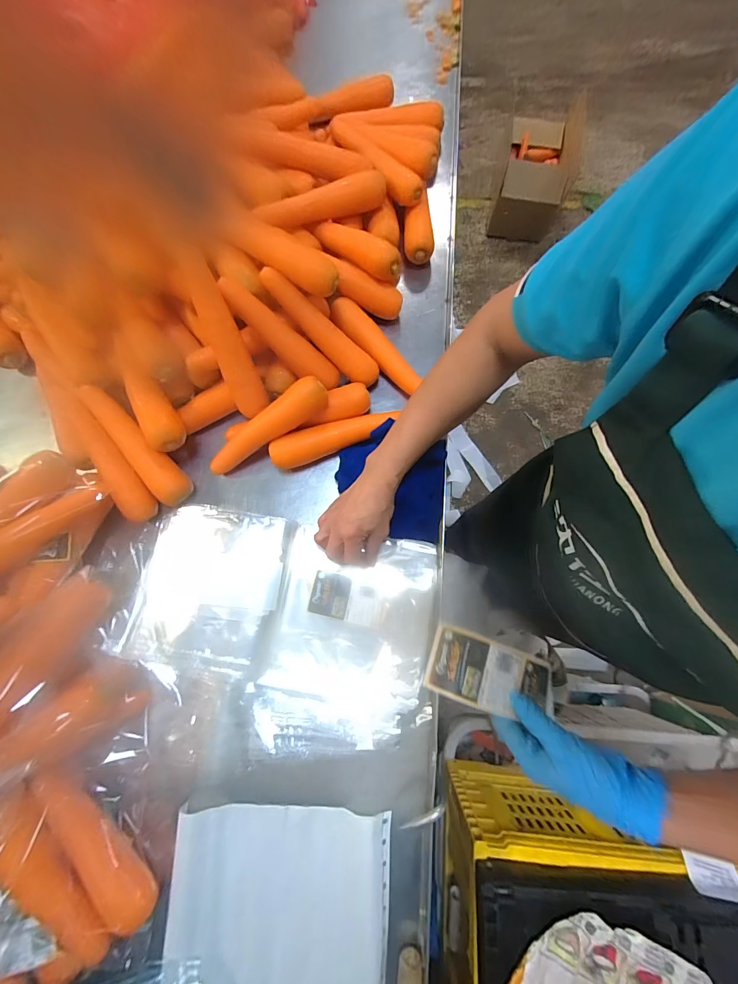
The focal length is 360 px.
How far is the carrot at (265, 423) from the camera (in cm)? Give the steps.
Endpoints: (215, 474), (323, 385)
Real span ≈ 19.4 cm
Apparent span = √((323 - 215)² + (474 - 385)²) = 140 px
Distance from the camera = focal length × real span / apparent span = 360 × 19.4 / 140 = 49.9 cm
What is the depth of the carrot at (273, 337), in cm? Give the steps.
Endpoints: (220, 277), (332, 389)
Real span ≈ 21.8 cm
Apparent span = √((332 - 220)² + (389 - 277)²) = 158 px
Distance from the camera = focal length × real span / apparent span = 360 × 21.8 / 158 = 49.7 cm
